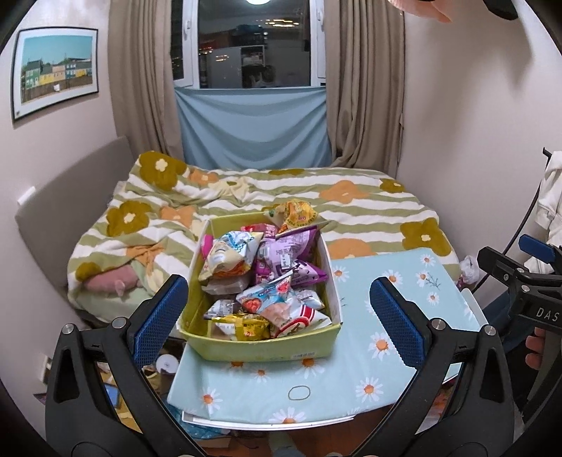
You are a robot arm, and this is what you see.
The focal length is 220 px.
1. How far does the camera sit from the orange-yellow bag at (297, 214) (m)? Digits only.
0.417
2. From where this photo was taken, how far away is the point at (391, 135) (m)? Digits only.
1.405
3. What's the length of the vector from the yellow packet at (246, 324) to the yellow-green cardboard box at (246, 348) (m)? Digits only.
0.037
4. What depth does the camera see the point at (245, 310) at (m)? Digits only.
0.354
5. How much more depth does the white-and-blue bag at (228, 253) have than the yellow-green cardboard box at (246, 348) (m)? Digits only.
0.064
